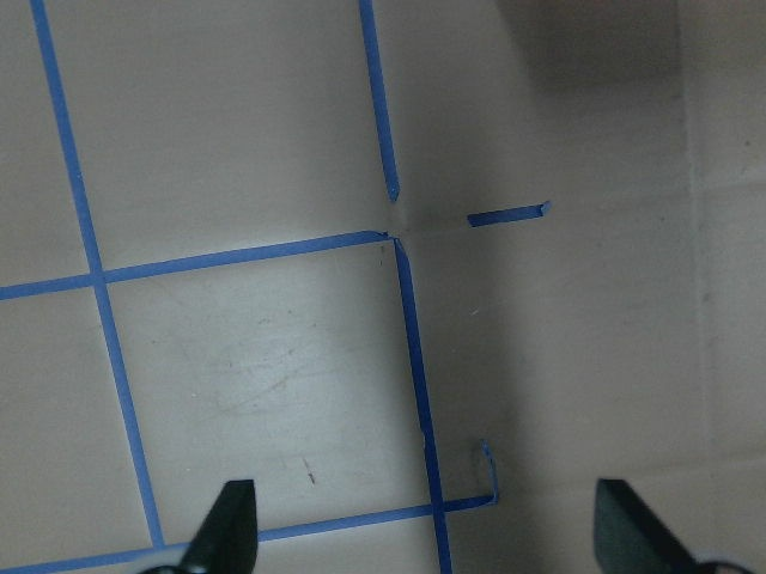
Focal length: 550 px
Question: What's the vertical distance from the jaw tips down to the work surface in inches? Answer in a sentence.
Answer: The tips are 11.6 in up.

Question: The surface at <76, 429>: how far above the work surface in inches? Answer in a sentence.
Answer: Its height is 0.0 in.

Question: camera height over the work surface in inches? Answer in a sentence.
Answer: It's 17.4 in up.

